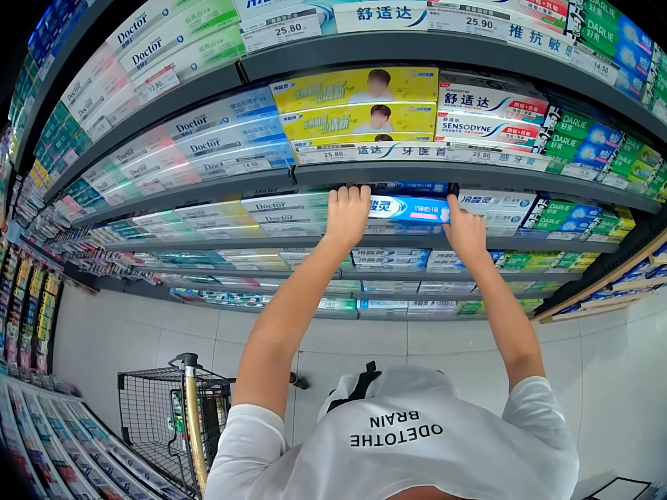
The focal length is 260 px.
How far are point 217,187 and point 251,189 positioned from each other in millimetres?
104

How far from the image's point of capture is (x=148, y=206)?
658mm

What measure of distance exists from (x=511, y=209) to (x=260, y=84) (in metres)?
0.56

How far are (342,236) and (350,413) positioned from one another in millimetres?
282

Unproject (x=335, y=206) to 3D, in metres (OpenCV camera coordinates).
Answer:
(0.003, -0.076, 0.450)

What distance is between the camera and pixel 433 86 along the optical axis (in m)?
0.28

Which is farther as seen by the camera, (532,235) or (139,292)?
(139,292)

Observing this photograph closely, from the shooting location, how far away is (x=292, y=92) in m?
0.32

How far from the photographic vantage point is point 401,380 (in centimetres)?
43.5

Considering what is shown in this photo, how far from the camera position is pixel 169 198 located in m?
0.65

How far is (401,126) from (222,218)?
1.653 ft

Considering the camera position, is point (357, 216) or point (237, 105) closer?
point (237, 105)

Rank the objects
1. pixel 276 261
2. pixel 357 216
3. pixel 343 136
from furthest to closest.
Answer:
pixel 276 261, pixel 357 216, pixel 343 136

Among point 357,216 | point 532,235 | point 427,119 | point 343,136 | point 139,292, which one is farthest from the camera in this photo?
point 139,292

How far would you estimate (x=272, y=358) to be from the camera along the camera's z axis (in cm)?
28.9

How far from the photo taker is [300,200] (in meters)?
0.54

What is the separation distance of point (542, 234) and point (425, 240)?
0.34 meters

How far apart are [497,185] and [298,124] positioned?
0.40 metres

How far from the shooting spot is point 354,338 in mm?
1377

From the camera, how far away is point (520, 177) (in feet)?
1.38

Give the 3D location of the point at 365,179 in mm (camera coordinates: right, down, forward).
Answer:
(62, -141, 492)

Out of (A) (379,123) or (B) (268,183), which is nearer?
(A) (379,123)

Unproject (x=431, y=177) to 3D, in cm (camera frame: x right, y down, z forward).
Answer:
(18.8, -14.2, 45.8)
